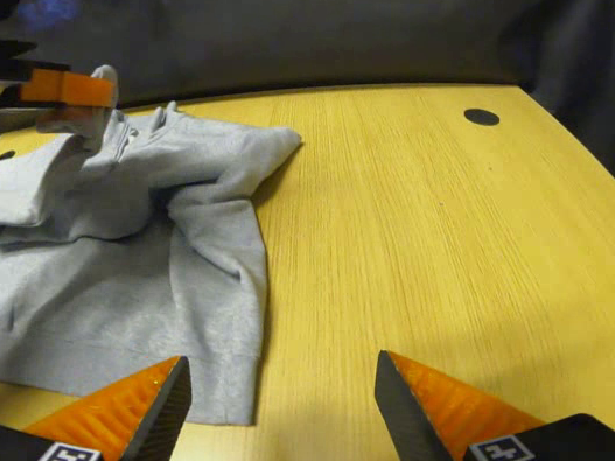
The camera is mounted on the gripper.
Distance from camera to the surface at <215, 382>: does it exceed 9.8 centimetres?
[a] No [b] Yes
b
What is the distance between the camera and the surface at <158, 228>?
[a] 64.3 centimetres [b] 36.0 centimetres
b
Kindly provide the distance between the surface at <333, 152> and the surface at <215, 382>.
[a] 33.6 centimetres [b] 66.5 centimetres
a
